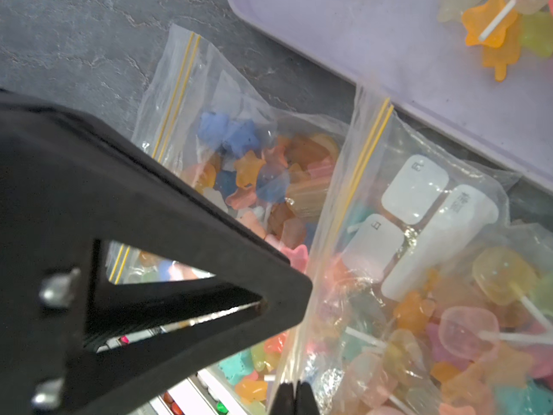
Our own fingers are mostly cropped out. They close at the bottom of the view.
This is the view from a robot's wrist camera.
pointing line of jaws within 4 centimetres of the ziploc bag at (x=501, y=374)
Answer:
No
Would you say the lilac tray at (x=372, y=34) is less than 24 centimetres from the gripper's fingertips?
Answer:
Yes
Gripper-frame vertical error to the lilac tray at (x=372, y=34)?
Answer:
Up by 11.1 centimetres
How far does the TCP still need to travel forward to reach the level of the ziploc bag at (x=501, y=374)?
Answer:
1.9 centimetres
